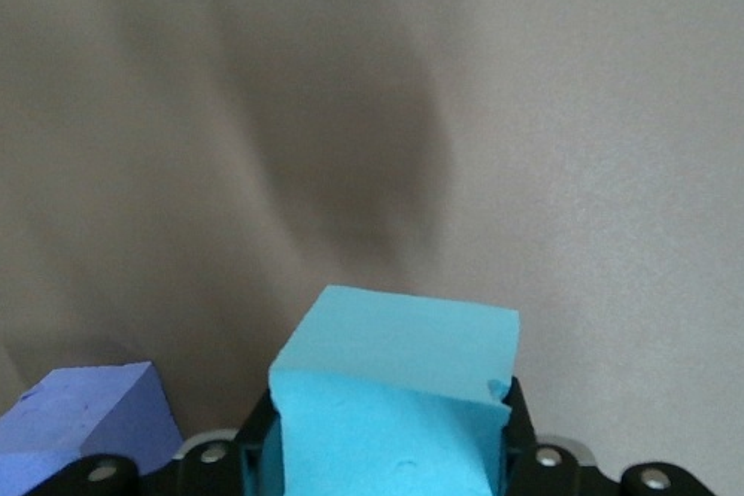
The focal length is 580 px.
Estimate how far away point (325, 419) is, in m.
0.134
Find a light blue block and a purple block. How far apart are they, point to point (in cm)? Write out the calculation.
Light blue block: at (389, 385), depth: about 12.9 cm
Purple block: at (97, 408), depth: about 26.7 cm
Difference across the image: about 15.6 cm
Depth difference = 26.7 - 12.9 = 13.8 cm
Distance = sqrt(difference across the image^2 + depth difference^2) = sqrt(15.6^2 + 13.8^2) = 20.8 cm
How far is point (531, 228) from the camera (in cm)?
25.9
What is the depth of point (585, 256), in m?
0.263
